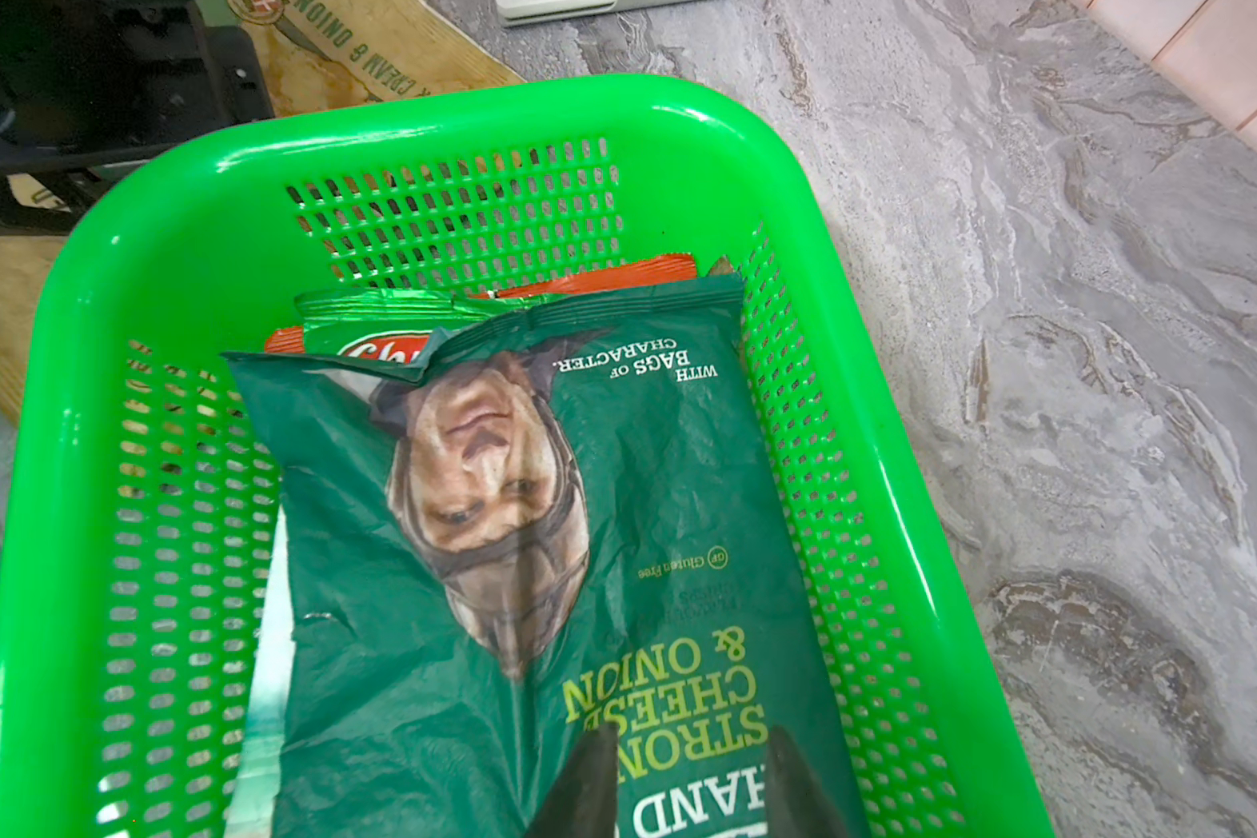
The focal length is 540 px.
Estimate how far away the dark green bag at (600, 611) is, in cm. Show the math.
Actual size ≈ 17.4 cm
Opposite edges: (294, 624), (808, 603)
Size in the image = √((808 - 294)² + (624 - 603)²) = 514 px
Distance = focal length · actual size / size in the image = 540 · 17.4 / 514 = 18.3 cm
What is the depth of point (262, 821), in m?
0.163
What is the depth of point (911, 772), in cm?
17.3
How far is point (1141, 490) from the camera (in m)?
0.280
